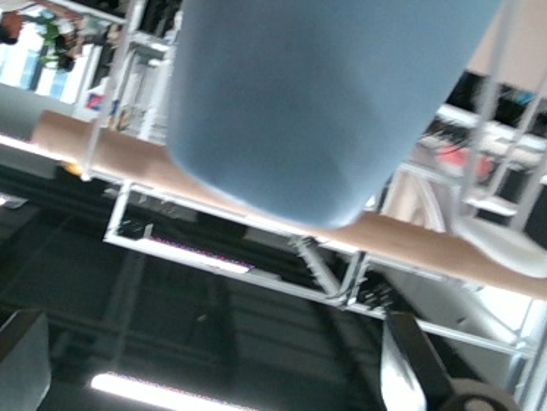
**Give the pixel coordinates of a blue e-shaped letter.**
Blue e-shaped letter not found

**How far does the TCP still need to travel forward to reach the level of the rod @ (x=437, y=250), in m?**
~0.03 m

